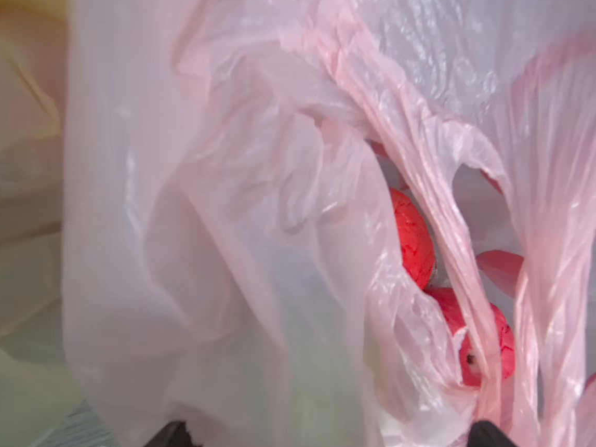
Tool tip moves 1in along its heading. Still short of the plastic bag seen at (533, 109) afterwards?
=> Yes
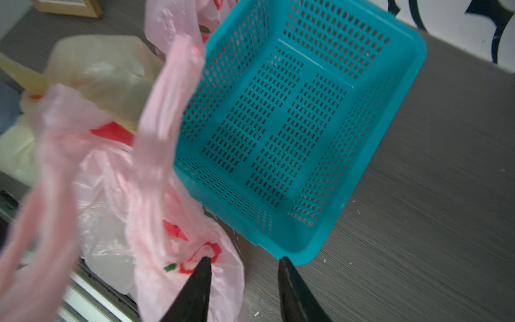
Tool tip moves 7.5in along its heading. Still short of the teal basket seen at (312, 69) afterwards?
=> Yes
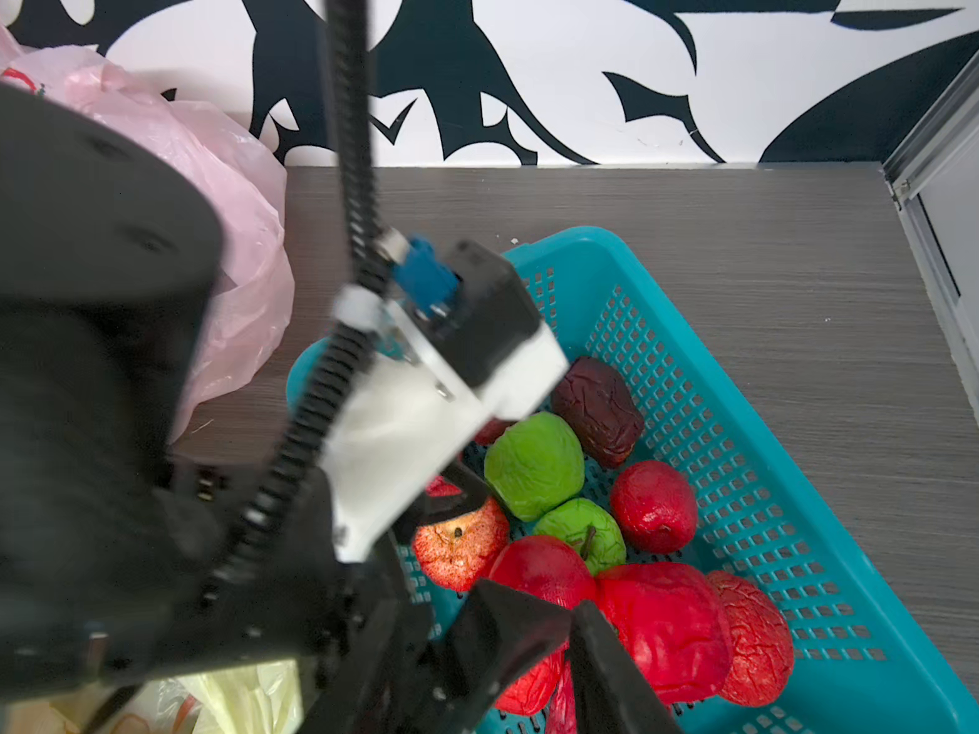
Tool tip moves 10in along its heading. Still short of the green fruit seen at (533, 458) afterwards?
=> No
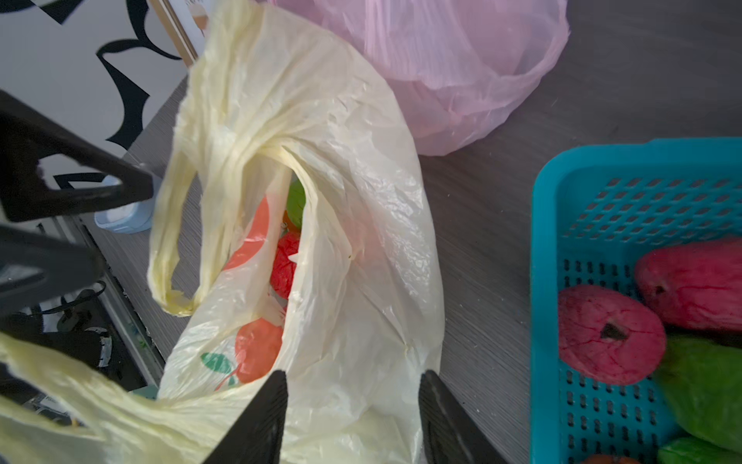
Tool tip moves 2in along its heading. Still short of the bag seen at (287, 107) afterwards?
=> Yes
